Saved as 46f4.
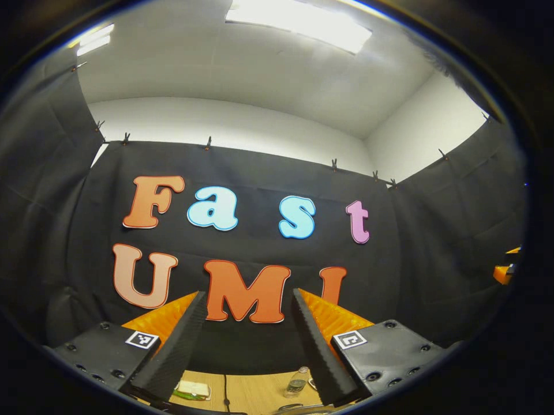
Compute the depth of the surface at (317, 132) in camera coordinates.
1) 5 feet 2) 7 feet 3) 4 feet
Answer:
2
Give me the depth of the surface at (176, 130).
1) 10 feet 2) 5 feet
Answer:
2
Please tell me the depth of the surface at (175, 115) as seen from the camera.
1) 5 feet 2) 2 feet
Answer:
1
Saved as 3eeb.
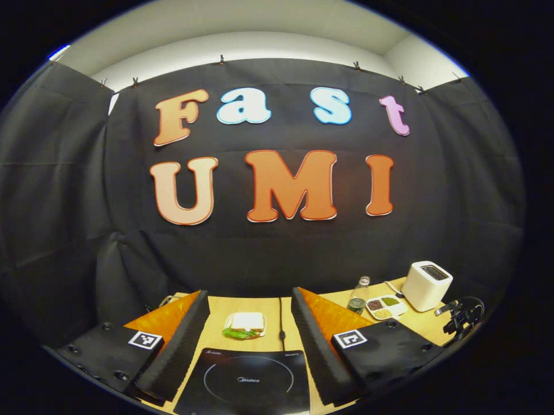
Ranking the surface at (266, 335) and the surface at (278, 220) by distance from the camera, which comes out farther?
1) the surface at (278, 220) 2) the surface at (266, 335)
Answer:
1
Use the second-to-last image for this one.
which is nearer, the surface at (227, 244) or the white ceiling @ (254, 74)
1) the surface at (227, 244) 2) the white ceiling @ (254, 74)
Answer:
1
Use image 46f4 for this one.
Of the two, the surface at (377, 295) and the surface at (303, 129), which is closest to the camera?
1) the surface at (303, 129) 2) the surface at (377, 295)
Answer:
2
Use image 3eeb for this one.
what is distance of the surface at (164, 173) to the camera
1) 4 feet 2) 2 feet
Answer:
2
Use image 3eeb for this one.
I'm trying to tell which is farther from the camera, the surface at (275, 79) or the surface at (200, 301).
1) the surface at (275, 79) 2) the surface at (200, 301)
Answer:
1
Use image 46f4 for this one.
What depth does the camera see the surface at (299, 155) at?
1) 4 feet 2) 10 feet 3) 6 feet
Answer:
3
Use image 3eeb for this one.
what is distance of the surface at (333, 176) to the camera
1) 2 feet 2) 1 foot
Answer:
1
